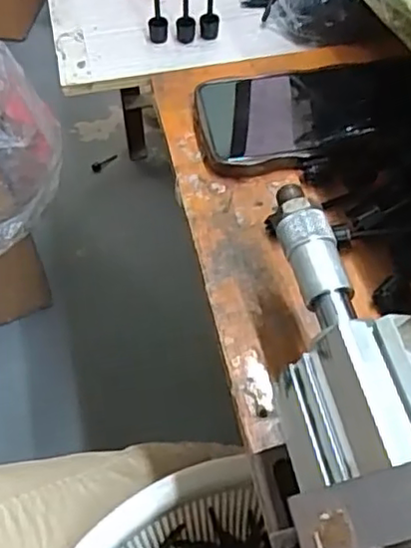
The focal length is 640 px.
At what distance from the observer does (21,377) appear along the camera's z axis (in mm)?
1136

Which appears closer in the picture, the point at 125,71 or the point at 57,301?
the point at 125,71

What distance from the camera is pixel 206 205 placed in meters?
0.384

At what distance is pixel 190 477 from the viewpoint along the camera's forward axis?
0.478m

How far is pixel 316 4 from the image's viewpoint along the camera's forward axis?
0.448 m

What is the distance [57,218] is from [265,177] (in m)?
0.917

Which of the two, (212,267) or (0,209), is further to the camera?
(0,209)

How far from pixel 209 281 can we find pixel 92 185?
0.989 metres

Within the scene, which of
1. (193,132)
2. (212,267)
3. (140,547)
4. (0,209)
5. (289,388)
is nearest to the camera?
(289,388)

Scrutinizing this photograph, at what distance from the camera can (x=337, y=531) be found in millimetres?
204

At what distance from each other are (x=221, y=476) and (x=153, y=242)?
0.793 m

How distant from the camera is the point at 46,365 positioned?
115.9 centimetres

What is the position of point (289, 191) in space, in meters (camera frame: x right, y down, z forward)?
(0.039, -0.039, 0.298)

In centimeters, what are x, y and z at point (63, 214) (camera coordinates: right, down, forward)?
(-28.3, -12.0, 125.1)

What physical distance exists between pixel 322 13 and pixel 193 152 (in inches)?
5.95

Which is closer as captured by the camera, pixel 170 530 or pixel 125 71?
pixel 125 71

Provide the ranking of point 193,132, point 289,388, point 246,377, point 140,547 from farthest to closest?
point 140,547, point 193,132, point 246,377, point 289,388

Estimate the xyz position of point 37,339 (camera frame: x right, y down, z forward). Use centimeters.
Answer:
(-30.1, 11.2, 115.8)

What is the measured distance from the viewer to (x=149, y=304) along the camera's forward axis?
120.3cm

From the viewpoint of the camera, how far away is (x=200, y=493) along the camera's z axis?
18.96 inches

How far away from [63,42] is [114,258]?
2.533 feet

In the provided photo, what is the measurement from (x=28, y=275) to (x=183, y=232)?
0.319m

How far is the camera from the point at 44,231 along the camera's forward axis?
1226mm
